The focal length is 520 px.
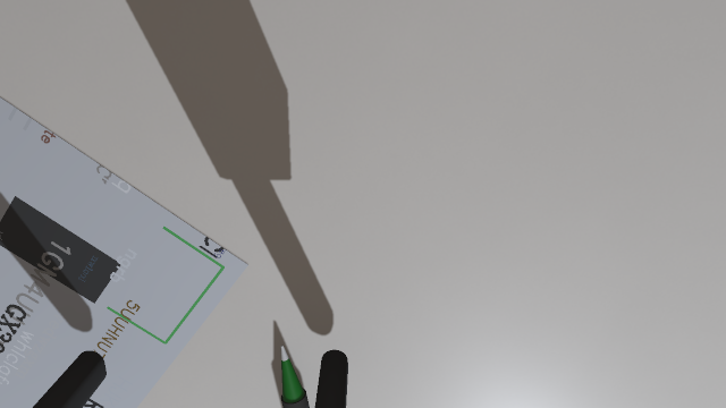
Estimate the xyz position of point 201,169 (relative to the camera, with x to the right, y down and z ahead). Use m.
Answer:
(-0.045, -0.010, 0.143)

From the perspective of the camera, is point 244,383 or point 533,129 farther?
point 244,383

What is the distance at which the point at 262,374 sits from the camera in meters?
0.166

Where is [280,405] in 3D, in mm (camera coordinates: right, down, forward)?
(-27, 66, 169)

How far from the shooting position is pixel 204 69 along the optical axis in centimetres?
13.5

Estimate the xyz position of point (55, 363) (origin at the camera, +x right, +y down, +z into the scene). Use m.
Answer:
(-0.098, 0.051, 0.165)

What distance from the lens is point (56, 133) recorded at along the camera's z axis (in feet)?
0.462

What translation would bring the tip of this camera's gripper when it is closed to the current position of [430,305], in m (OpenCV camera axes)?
(0.065, -0.017, 0.000)

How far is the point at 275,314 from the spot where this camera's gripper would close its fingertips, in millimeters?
23

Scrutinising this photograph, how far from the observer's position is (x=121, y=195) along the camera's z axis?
0.480ft

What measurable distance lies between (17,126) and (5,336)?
6.9cm

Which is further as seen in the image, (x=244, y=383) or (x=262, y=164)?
(x=244, y=383)

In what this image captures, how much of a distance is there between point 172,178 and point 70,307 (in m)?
0.055

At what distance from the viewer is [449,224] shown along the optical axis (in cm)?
14.7

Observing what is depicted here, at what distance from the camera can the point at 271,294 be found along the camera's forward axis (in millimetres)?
156

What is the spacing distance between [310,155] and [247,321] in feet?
0.184

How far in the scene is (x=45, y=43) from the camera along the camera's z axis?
0.133 metres

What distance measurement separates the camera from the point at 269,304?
0.515 ft

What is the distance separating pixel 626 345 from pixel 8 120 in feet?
0.620

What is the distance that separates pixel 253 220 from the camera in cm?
14.8

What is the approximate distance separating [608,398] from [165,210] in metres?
0.149

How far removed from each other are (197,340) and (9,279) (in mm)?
58
